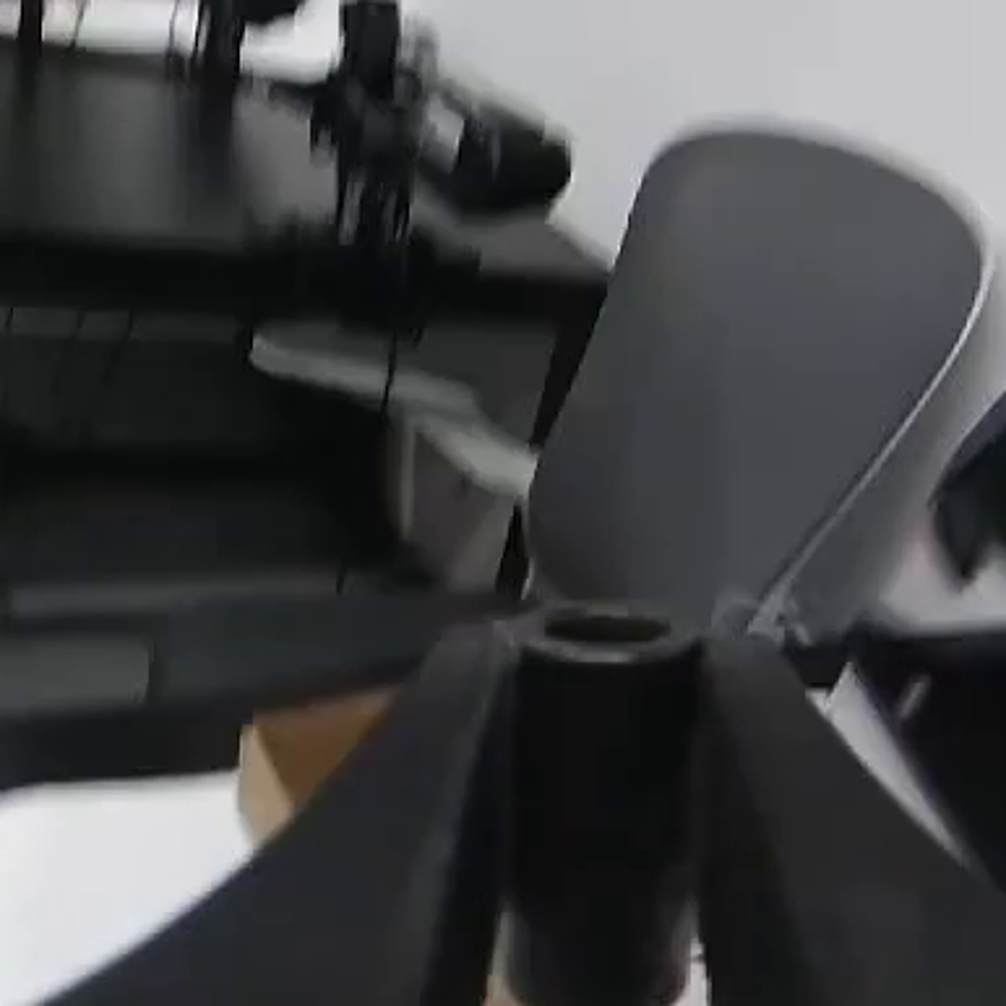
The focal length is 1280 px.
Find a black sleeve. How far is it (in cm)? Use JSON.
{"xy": [592, 824], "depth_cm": 10.5}
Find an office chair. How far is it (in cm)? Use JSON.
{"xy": [757, 371], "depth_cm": 115.4}
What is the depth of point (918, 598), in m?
1.145
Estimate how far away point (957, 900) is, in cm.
7.5
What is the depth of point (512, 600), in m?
1.405
